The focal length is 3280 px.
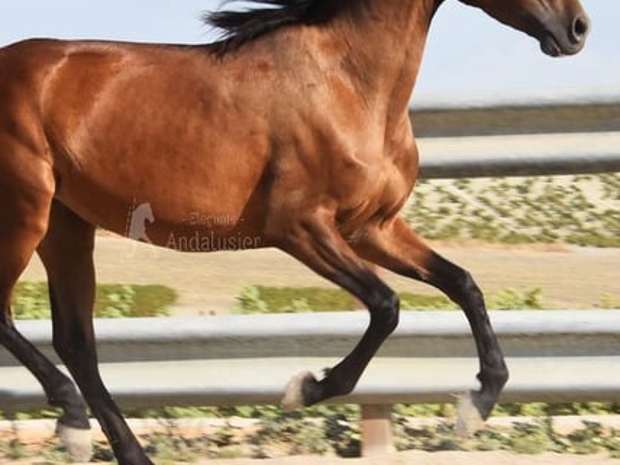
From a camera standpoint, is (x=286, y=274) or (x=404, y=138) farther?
(x=286, y=274)

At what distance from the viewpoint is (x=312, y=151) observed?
34.8 feet

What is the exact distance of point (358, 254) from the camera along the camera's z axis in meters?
11.1

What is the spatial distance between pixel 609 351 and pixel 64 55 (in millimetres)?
2101

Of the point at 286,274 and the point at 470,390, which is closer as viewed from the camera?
the point at 470,390

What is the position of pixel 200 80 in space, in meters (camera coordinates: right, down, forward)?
(-0.36, -0.51, 10.87)

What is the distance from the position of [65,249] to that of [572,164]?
5.87 feet

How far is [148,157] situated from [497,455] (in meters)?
1.51

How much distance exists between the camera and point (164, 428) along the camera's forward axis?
11977mm

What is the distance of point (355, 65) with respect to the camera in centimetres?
1086

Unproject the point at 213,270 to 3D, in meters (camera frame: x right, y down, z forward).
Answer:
(-0.47, 0.19, 16.15)

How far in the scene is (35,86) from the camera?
434 inches

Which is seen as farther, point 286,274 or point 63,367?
point 286,274

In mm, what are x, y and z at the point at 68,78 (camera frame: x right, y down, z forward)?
(-815, -519, 11048)

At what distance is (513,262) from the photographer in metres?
15.9

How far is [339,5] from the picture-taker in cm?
1114

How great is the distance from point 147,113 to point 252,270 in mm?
5661

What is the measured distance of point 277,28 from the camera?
11048 mm

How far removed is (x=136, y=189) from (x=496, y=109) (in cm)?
142

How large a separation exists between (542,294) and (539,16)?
3.50 m

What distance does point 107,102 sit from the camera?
1096 centimetres
